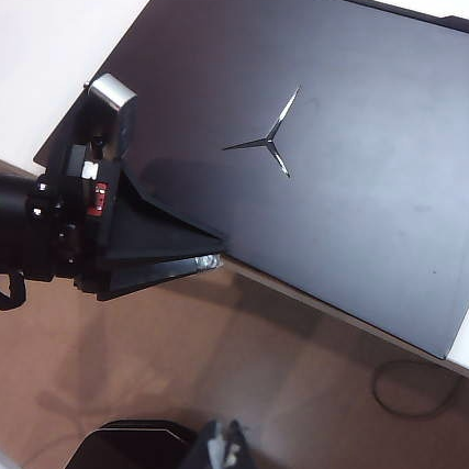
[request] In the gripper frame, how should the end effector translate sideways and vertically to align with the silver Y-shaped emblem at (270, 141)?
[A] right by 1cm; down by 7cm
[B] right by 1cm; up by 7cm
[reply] A
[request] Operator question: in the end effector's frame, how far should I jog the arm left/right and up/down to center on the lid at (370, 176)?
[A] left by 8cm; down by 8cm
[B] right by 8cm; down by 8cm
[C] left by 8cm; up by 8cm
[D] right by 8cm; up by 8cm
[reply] B
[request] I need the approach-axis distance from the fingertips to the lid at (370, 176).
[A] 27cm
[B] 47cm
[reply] A
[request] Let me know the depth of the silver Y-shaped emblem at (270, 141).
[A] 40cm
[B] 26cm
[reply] A
